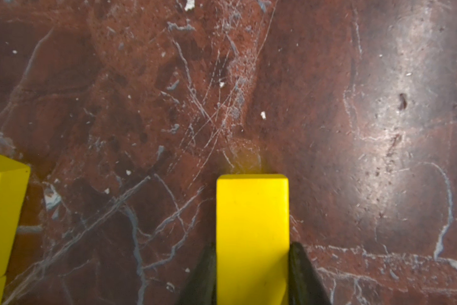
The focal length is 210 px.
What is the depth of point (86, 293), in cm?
11.7
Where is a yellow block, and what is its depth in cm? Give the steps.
Pixel: (253, 232)
Edge pixels: (216, 249), (289, 249)
Size in the image = 289 − 216 = 73 px
Physical size ≈ 3.0 cm
Distance from the camera = focal length × physical size ÷ size in the image = 210 × 3.0 ÷ 73 = 8.6 cm
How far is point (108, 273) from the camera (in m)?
0.116
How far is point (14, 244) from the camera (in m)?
0.120
